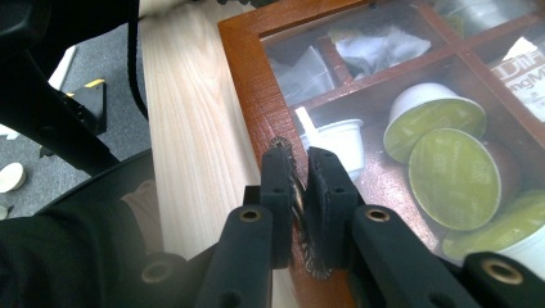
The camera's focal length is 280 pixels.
### I want to know how far the small white cup seen at (334, 136) is from the camera.
A: 786 millimetres B: 162 millimetres C: 357 millimetres
B

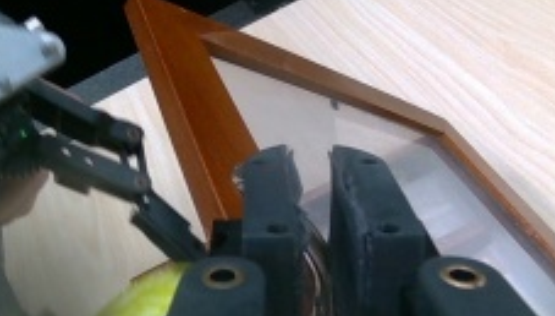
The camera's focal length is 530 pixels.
### I want to know how far point (392, 69) is from the camera.
A: 433 millimetres B: 45 millimetres C: 95 millimetres D: 203 millimetres
A

